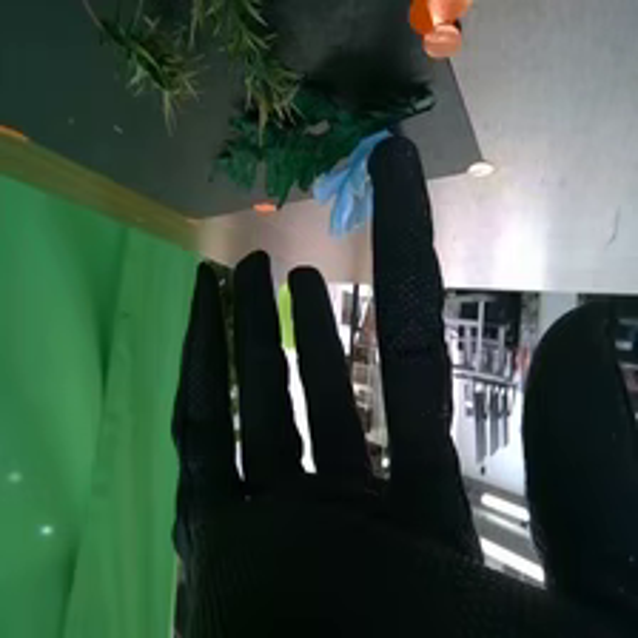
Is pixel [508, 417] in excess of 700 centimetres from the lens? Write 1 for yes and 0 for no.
0
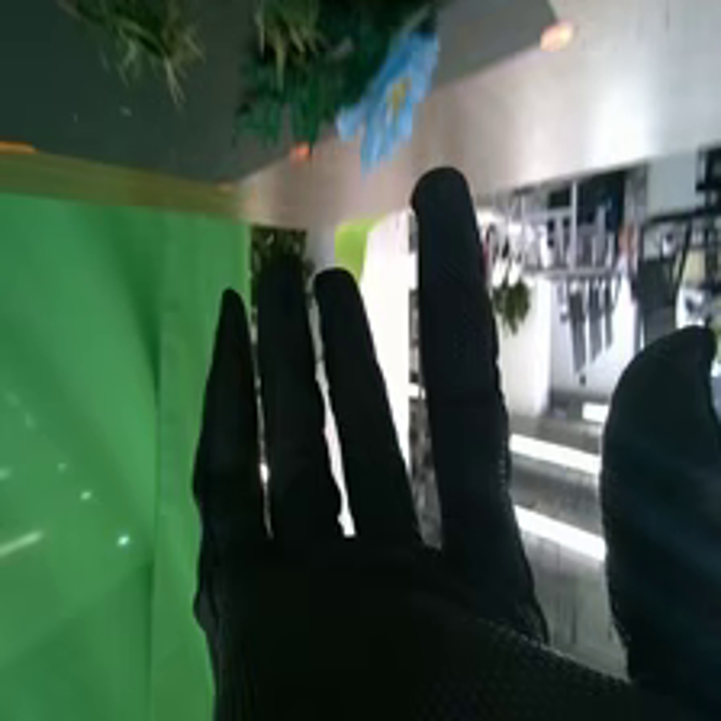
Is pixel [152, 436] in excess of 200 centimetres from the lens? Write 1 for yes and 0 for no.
0
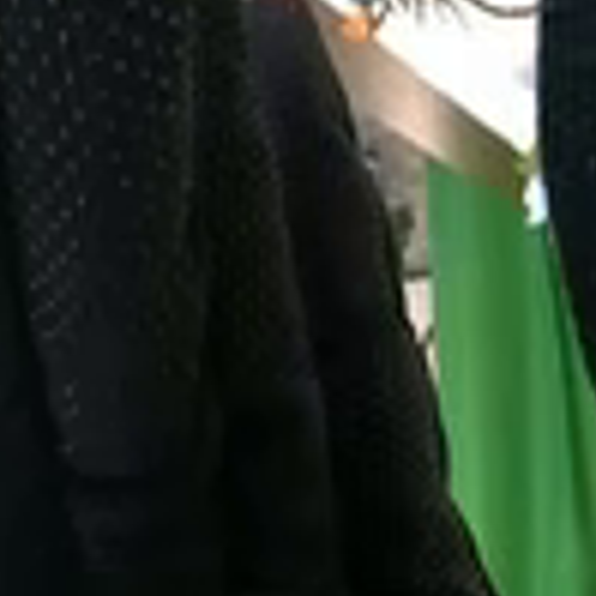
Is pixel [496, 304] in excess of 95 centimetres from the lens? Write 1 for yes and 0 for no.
1
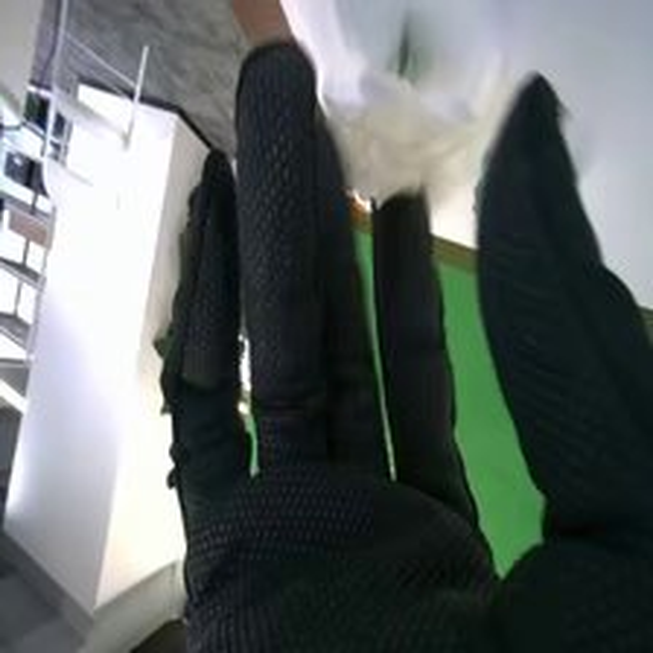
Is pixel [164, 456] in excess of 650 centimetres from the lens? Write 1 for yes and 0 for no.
0
